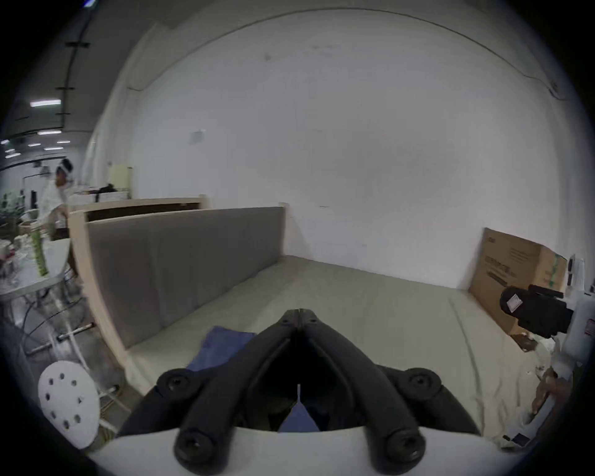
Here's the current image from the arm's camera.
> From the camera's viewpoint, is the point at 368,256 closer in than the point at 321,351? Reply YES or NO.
NO
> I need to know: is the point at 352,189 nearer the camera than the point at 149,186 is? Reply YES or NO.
YES
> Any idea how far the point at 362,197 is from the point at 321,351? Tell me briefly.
Somewhere around 1.182 meters.
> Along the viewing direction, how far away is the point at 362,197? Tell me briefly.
It's roughly 1.121 meters from the lens.
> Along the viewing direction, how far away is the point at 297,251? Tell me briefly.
I'd say 1.351 meters.
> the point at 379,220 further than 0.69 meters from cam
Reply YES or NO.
YES
